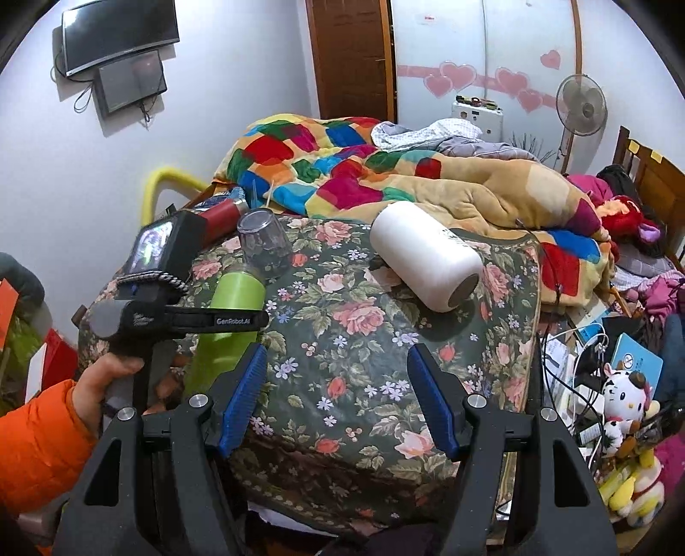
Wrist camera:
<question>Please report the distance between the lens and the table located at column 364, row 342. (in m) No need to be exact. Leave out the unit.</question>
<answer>0.29</answer>
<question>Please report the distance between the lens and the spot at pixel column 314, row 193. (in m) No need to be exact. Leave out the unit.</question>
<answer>0.66</answer>
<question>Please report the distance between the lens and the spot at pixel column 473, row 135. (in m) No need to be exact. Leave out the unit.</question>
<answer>0.82</answer>
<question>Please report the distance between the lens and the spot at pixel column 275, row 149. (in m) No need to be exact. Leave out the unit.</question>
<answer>0.80</answer>
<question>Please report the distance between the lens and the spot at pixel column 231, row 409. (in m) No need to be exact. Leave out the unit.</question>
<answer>0.07</answer>
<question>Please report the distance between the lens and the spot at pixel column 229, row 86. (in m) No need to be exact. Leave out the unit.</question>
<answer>1.41</answer>
